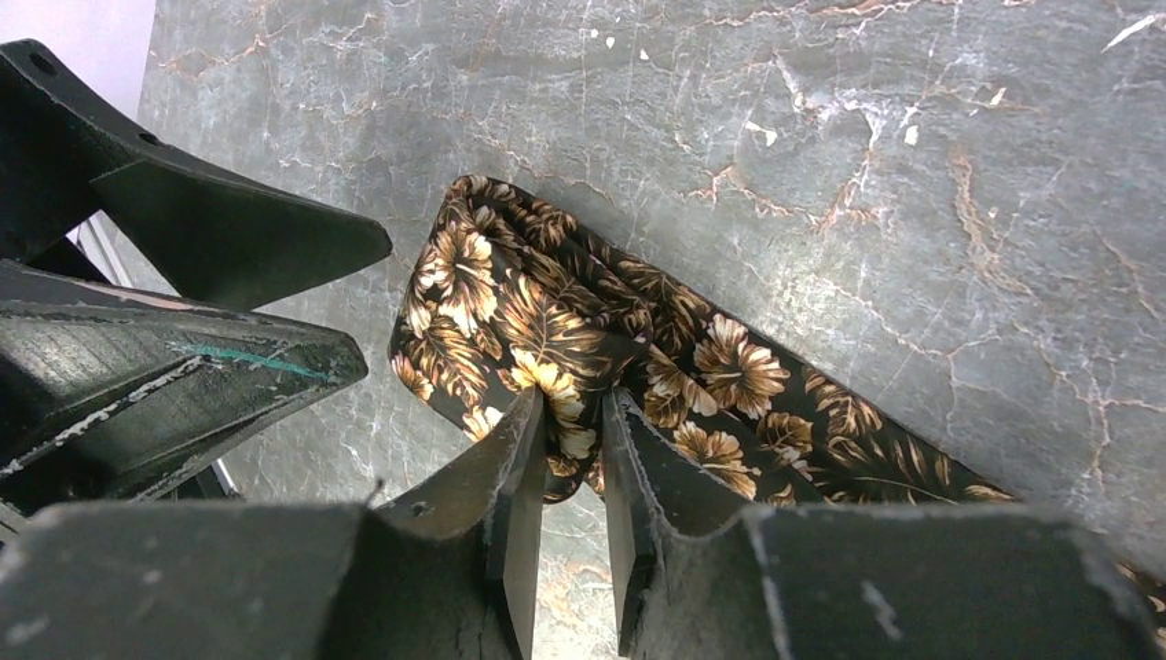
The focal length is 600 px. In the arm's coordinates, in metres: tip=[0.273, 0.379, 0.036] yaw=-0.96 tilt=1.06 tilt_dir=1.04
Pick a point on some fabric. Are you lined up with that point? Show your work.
Fabric: pixel (536, 310)
Going straight down, the gripper lands at: (632, 391)
Error right in the image ≈ 0.004 m
Error up in the image ≈ 0.021 m
Image right, in the arm's axes = (cos(yaw), sin(yaw)) = (cos(-0.96), sin(-0.96)) = (0.574, -0.819)
Image up, in the arm's axes = (-sin(yaw), cos(yaw)) = (0.819, 0.574)
Move = error right · image right + error up · image up = 0.004 · (0.574, -0.819) + 0.021 · (0.819, 0.574) = (0.019, 0.009) m
Target = tip + move = (0.273, 0.379) + (0.019, 0.009) = (0.292, 0.388) m
Length of the move = √(0.019² + 0.009²) = 0.021 m
Lined up (within 0.02 m)? 0.021 ≥ 0.02, so no
